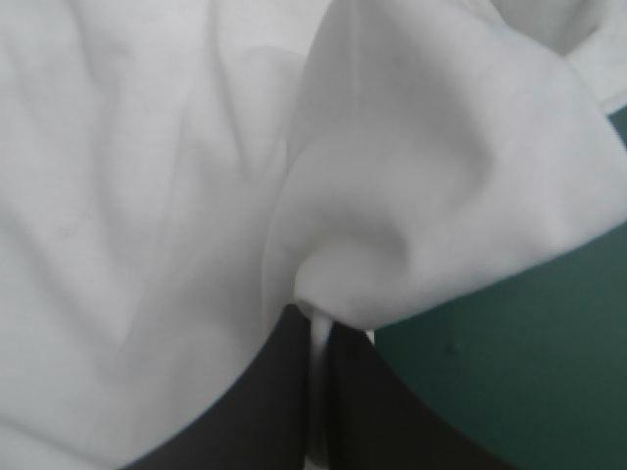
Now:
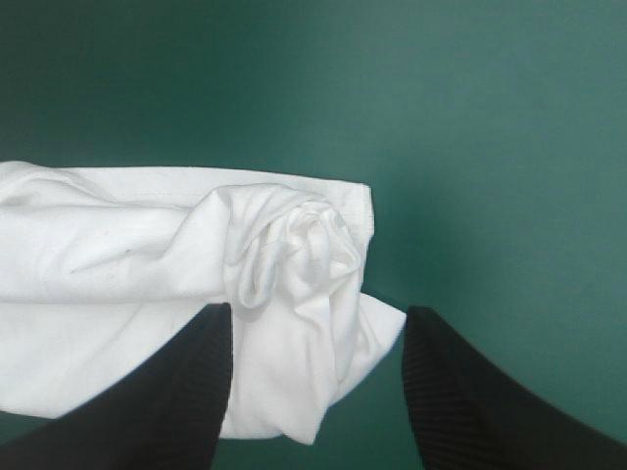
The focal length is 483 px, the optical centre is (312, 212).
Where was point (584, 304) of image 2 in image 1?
out of view
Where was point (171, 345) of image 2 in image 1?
on the gripper
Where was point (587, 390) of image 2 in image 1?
out of view
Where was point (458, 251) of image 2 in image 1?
out of view
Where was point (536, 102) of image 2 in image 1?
out of view
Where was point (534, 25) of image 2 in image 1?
out of view
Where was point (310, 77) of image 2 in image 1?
out of view
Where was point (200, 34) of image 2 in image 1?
out of view
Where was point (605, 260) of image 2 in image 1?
out of view
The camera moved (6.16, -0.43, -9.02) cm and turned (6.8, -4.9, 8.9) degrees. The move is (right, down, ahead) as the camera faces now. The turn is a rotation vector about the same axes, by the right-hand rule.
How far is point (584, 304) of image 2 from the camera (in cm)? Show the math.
Same point in image 1: out of view, so can't triangulate
Estimated depth ≈ 22.3 cm
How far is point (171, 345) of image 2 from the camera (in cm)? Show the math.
Same point in image 1: it moves with the camera, so can't triangulate
Estimated depth ≈ 9.5 cm
